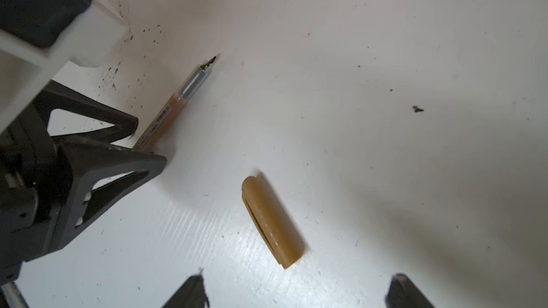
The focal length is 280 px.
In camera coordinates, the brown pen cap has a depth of 17.1 cm.
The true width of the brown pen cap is 2.0 cm.
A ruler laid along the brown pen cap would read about 5.7 cm.
